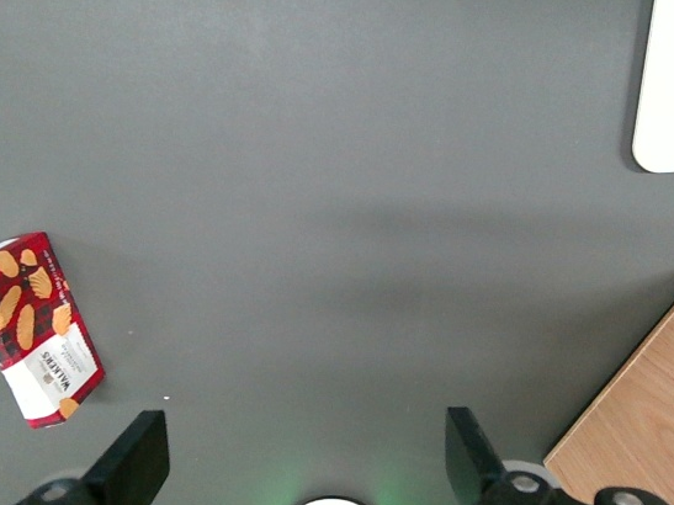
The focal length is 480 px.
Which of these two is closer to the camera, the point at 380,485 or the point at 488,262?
the point at 488,262

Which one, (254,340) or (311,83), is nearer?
(311,83)

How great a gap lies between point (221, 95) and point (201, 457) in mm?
511

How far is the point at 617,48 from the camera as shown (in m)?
0.510

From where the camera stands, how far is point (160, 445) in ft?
0.475

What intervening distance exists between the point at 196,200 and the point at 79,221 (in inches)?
5.83

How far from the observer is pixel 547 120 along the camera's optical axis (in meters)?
0.536

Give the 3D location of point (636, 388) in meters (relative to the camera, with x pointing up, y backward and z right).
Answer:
(-0.171, -0.593, 0.377)

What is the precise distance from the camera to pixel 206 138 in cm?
54.5

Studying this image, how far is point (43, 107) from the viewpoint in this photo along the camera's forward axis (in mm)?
535

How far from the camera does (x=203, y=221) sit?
0.578 meters

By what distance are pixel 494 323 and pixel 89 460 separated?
61.9 centimetres

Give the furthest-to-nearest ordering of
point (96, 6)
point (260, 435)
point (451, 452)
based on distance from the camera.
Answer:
point (260, 435), point (96, 6), point (451, 452)

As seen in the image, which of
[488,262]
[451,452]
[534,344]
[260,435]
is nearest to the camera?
[451,452]

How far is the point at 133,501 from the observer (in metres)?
0.124

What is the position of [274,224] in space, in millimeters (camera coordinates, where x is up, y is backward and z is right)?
(33, -579, -76)

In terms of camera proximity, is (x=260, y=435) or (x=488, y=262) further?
(x=260, y=435)

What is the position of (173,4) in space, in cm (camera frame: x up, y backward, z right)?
(25.9, -50.0, -17.1)

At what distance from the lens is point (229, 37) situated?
511 millimetres

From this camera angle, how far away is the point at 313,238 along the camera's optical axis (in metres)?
0.584

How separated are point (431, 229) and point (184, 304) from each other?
1.077ft

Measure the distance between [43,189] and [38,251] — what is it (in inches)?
2.96

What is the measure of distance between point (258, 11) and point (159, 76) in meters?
0.128
